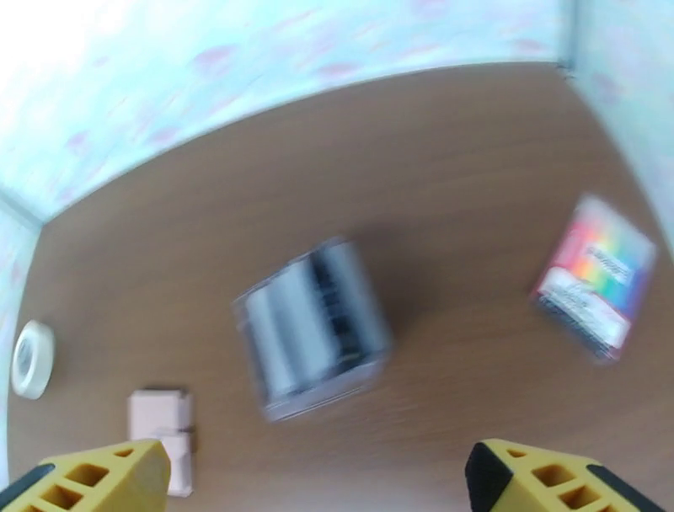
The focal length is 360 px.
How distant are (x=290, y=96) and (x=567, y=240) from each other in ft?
1.466

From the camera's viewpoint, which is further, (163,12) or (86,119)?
(86,119)

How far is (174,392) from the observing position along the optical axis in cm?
33.6

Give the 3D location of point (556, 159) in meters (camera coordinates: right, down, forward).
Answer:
(0.249, -0.132, 0.316)

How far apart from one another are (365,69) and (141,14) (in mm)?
352

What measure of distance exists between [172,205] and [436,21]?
46.4 cm

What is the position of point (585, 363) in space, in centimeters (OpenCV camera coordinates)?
(21.5, 7.2, 23.6)

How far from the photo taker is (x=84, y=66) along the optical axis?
36.2cm

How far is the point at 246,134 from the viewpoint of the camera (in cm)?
46.6

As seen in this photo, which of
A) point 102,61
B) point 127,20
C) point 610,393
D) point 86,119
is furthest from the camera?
point 86,119

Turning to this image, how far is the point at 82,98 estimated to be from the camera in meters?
0.414

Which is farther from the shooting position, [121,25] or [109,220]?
[109,220]

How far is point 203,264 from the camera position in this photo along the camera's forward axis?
38.9 cm

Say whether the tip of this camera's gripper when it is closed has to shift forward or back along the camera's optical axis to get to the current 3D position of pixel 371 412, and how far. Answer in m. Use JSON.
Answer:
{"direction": "forward", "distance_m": 0.188}

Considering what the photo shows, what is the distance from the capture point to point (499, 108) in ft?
1.202

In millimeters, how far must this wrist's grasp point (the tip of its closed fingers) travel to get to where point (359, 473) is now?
204

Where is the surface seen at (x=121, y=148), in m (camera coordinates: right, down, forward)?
(-0.391, -0.241, 0.536)

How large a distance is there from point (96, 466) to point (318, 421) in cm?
24.2

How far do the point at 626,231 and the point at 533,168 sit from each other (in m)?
0.124

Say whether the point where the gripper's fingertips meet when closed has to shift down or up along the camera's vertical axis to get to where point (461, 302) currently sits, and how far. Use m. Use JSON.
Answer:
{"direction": "up", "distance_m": 0.028}

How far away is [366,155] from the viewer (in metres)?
0.385

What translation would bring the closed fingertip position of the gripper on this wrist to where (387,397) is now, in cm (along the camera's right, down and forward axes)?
(4.3, 4.9, 18.9)

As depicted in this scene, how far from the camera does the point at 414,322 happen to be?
29.7 cm

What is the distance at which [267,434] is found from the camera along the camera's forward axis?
293 mm

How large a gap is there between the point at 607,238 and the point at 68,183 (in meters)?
0.899

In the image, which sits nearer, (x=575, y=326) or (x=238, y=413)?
(x=575, y=326)

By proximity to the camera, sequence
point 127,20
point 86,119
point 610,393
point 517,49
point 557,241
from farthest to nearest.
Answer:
point 86,119 > point 517,49 > point 127,20 > point 557,241 > point 610,393
